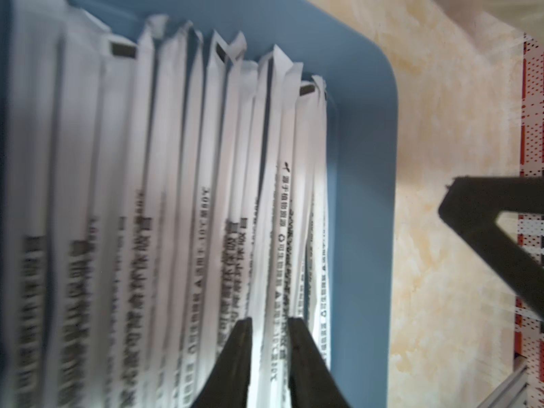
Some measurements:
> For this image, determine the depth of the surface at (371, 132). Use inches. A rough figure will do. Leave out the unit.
6
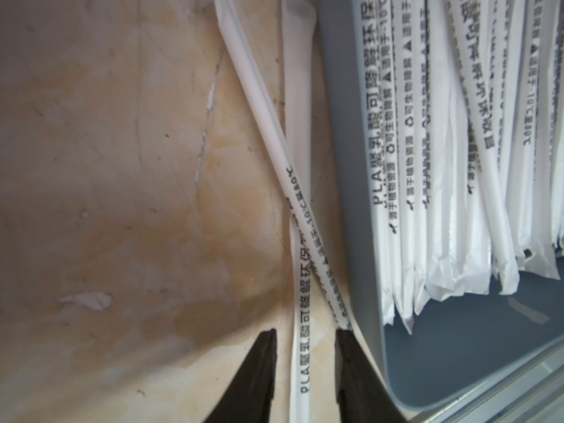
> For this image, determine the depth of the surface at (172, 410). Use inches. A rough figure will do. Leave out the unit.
5
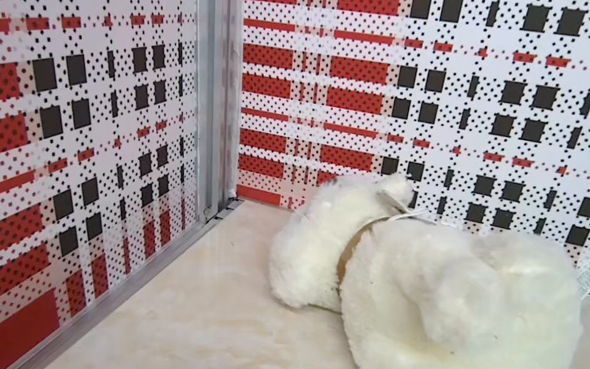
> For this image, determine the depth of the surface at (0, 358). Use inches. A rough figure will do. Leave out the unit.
12
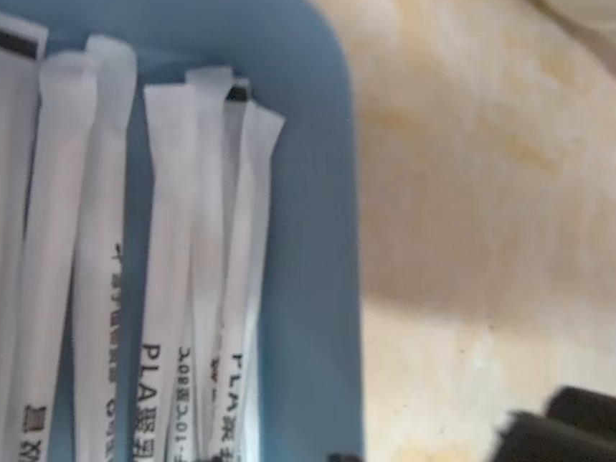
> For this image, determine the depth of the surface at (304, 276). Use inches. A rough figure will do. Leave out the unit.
6
